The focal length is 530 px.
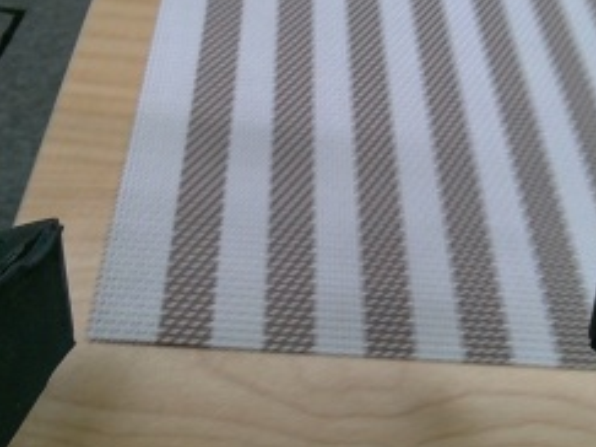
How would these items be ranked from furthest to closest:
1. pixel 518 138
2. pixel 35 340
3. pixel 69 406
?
pixel 518 138 > pixel 69 406 > pixel 35 340

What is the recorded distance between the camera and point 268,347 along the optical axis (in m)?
0.114

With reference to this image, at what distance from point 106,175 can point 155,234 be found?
21 millimetres

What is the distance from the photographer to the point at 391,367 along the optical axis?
0.382 ft

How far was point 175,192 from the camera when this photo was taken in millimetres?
129

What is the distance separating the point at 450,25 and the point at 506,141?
0.048 meters

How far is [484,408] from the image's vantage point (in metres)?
0.115

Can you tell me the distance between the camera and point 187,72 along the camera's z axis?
0.148m

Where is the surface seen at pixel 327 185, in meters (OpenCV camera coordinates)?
(0.007, -0.010, 0.137)

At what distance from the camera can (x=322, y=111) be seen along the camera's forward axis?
0.148 meters

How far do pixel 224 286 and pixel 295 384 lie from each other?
0.026m

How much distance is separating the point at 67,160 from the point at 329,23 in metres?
0.091

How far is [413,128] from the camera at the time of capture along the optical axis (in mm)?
150

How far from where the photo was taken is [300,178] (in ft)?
0.448

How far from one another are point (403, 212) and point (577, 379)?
0.177 ft

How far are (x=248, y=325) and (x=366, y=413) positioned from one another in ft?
0.100

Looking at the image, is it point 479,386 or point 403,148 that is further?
point 403,148

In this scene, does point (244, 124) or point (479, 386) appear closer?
point (479, 386)

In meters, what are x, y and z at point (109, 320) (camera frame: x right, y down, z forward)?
(-0.040, 0.020, 0.112)

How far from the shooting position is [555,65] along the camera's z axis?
172 mm

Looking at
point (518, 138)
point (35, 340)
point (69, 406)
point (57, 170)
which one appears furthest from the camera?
point (518, 138)

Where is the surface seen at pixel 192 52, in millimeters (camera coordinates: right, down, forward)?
(-31, -50, 152)

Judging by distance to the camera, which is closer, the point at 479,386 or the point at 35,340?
the point at 35,340
